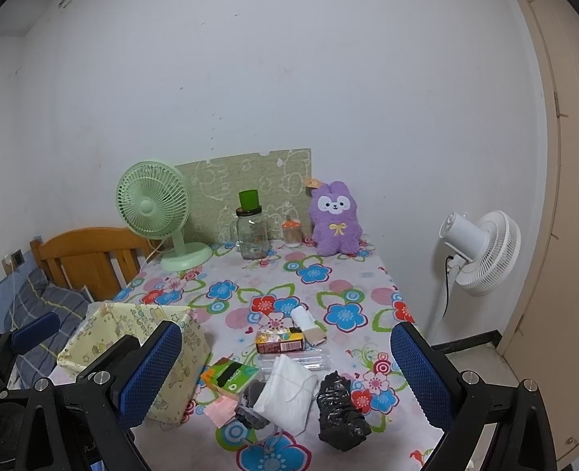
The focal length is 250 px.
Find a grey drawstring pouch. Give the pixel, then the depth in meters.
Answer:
[258, 407], 0.217 meters

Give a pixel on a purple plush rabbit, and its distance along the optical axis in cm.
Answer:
(335, 219), 66.4 cm

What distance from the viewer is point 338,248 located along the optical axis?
0.664 metres

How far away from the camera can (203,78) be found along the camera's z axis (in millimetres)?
640

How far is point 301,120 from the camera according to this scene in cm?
68.9

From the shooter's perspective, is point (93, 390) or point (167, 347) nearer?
point (93, 390)

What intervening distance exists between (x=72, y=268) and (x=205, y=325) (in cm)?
99.6

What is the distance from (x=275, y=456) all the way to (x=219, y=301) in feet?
1.169

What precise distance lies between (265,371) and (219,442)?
12.4 cm

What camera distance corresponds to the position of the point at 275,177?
75.5 centimetres

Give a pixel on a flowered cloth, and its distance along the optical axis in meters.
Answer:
(329, 274), 0.580 meters

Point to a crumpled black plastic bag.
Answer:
(340, 414)

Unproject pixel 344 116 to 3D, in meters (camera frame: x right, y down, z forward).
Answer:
(0.163, -0.358, 0.679)

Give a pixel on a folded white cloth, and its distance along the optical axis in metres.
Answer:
(286,394), 0.242 metres

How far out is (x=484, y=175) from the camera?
70.2 centimetres

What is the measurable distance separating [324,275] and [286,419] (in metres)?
0.381

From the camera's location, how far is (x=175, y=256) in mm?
714

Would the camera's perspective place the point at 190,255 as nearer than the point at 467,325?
Yes

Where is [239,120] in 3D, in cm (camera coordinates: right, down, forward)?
(-15.0, -35.0, 69.3)

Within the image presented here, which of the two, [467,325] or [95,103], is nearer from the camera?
[95,103]

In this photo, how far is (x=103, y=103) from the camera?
0.647 meters

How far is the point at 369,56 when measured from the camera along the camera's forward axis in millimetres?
600
